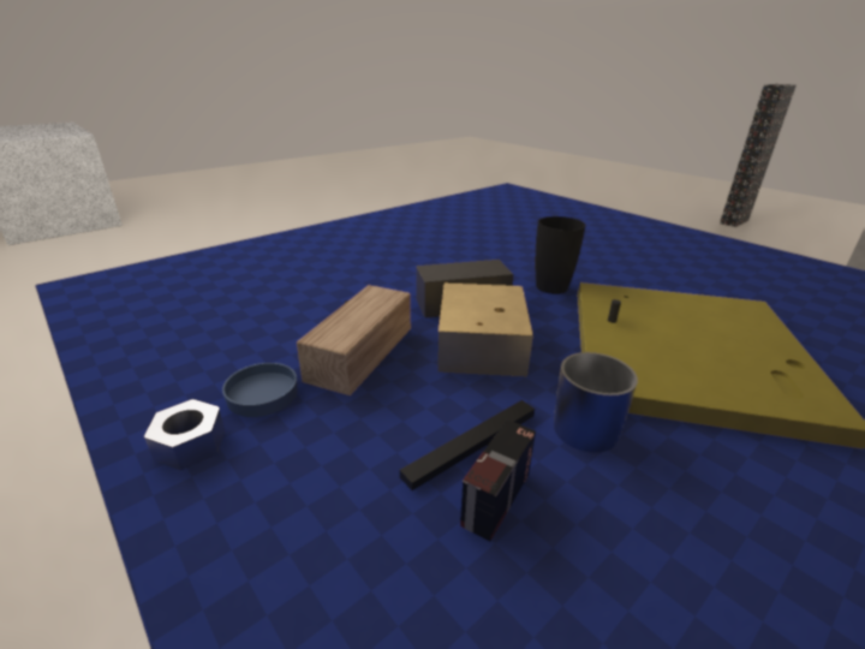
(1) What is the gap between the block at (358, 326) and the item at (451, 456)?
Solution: 3 inches
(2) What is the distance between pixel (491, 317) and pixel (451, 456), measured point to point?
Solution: 5 inches
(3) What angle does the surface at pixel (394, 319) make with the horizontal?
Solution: 89 deg
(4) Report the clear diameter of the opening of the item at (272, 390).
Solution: 2 inches
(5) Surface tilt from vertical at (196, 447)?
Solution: 0 deg
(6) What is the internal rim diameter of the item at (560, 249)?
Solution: 2 inches
